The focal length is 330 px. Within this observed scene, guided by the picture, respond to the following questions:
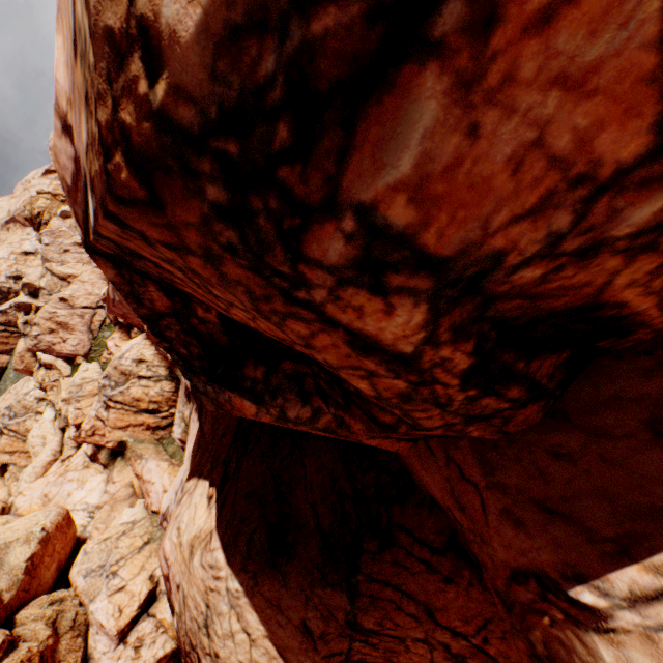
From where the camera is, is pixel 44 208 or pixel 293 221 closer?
pixel 293 221

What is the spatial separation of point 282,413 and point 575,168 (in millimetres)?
5810

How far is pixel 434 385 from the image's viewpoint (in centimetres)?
388

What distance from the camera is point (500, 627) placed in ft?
20.9

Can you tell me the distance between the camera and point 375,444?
661 centimetres

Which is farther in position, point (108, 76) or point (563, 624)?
point (563, 624)

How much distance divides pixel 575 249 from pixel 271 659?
12445mm

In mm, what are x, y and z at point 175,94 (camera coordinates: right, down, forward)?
(-1061, -1611, 2256)

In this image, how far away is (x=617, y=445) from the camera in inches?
153

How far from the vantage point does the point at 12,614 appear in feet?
72.1

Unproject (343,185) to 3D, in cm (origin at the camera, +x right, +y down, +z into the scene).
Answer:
(9, -104, 237)

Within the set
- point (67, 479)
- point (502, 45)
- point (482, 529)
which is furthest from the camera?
point (67, 479)

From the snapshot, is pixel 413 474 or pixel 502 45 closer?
pixel 502 45

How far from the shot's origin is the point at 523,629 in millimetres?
4785

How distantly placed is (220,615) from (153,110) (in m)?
12.8

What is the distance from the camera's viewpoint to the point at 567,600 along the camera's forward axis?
161 inches

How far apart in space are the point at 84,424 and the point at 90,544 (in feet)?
39.4

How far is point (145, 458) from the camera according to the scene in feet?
108

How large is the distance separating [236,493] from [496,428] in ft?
30.4

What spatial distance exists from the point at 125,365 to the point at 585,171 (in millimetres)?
39544

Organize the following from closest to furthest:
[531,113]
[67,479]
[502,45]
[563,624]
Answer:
1. [502,45]
2. [531,113]
3. [563,624]
4. [67,479]

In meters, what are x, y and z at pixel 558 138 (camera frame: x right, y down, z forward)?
(1.40, -1.19, 2.04)

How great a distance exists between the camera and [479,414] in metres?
4.39
